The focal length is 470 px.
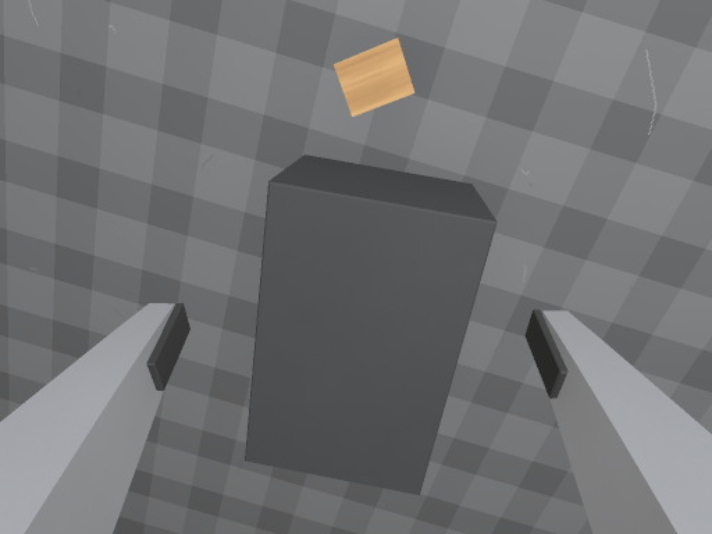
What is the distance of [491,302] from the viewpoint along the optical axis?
265mm

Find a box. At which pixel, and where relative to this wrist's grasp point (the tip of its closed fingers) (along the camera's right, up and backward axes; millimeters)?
(362, 319), offset (2, -8, -69)

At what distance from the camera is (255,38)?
0.741 feet

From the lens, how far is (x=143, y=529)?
1.191 ft

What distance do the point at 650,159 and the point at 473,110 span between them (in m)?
0.090

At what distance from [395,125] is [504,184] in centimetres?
6.3

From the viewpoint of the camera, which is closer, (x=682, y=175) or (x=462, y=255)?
(x=462, y=255)

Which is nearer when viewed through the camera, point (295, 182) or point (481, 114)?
point (295, 182)

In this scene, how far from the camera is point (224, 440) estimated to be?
322mm

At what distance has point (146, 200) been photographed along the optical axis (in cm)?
26.2

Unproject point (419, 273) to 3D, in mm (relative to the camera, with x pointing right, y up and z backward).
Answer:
(25, -2, -185)

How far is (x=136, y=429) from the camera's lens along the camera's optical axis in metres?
0.102

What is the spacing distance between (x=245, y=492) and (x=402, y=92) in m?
0.292

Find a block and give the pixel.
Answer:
(374, 77)

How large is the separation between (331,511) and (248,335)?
150 millimetres

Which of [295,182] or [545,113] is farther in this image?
[545,113]

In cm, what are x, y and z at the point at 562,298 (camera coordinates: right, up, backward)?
(11.5, -1.7, -26.0)

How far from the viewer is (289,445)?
225 mm

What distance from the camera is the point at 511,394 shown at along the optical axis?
0.939 ft
